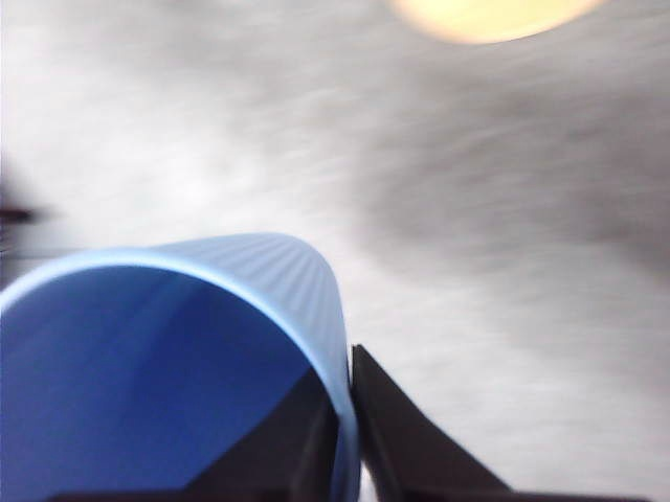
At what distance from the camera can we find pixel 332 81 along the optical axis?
0.911 feet

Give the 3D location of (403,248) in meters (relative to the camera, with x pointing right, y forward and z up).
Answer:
(0.032, 0.251, 0.001)

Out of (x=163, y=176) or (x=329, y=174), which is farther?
(x=163, y=176)

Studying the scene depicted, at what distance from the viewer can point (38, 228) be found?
0.55m

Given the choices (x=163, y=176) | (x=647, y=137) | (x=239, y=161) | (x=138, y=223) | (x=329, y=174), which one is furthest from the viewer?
(x=138, y=223)

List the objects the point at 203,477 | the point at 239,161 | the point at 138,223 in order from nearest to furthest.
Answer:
the point at 203,477
the point at 239,161
the point at 138,223

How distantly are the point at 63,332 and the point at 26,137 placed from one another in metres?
0.55

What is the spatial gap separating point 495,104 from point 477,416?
0.485 feet

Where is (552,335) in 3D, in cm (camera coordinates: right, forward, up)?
(9.0, 20.6, -3.7)

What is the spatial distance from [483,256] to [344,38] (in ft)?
0.49

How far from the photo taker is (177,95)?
14.62 inches

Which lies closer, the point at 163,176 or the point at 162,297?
the point at 162,297

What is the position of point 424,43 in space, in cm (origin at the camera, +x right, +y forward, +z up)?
(4.1, 24.1, 10.5)

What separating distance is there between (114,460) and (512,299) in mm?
167

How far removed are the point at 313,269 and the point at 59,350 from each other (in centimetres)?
11.7

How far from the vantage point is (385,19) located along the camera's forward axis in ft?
0.84

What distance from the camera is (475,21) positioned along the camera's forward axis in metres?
0.22

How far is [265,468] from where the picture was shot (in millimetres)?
72

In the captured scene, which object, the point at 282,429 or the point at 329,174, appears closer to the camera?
the point at 282,429

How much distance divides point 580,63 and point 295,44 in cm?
16.8

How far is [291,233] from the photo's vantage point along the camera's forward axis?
0.30 metres

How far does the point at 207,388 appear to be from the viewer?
0.16 m

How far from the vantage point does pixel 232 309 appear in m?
0.20
